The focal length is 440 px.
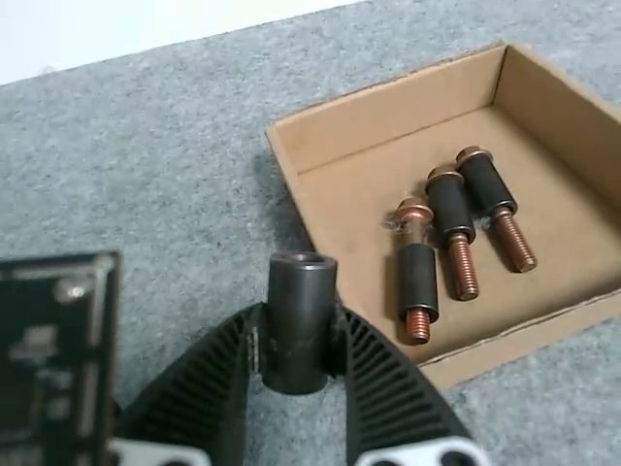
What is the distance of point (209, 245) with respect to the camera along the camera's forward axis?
243 mm

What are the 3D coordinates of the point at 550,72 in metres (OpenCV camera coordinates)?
(0.119, -0.084, 0.230)

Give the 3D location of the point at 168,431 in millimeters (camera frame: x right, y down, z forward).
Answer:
(-27, 35, 78)

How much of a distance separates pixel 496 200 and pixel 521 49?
0.326 ft

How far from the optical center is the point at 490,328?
0.186m

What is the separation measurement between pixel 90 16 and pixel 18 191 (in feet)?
0.574

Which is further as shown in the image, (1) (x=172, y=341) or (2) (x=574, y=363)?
(1) (x=172, y=341)

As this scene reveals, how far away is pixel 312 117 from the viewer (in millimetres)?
240

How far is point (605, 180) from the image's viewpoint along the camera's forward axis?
0.216 meters

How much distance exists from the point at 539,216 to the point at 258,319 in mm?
163

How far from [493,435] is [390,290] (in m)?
0.071

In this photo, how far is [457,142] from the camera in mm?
263

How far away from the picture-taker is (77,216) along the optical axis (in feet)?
0.910

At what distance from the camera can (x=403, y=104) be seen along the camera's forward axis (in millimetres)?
253

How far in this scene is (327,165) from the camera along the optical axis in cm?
26.4

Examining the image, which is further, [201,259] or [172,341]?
[201,259]
